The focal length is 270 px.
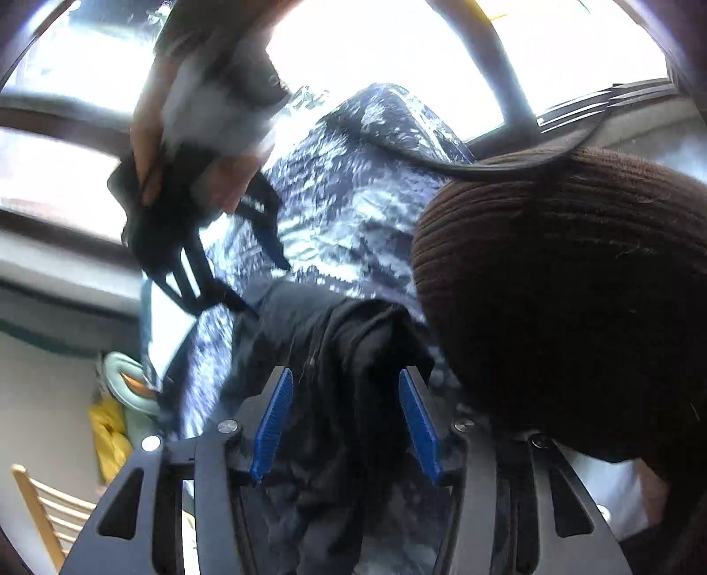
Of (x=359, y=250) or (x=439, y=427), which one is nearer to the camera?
(x=439, y=427)

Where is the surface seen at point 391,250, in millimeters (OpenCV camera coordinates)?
(34, -40, 208)

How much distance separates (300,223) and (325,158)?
0.09 metres

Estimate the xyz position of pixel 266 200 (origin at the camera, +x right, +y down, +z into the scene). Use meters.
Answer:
(-0.059, -0.073, 0.180)

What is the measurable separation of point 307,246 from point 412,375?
20.6 cm

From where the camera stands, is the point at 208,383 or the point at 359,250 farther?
the point at 208,383

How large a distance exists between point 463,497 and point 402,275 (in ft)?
0.54

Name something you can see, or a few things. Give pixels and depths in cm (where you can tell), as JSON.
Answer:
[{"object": "black garment", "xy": [349, 376]}, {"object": "wooden chair", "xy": [49, 509]}, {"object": "bedspread", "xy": [354, 199], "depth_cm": 24.6}]

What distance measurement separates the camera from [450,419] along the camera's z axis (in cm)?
7.5

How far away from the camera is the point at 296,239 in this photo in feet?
0.97

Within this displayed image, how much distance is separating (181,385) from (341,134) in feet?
1.91

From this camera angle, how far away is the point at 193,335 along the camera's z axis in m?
0.49

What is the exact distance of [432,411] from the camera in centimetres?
8.1

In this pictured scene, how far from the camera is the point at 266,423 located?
0.08 meters

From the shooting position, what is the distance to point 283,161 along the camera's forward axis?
0.38m

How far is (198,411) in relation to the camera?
419 mm

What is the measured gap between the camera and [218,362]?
38.5 cm

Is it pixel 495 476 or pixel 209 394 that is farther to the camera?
pixel 209 394
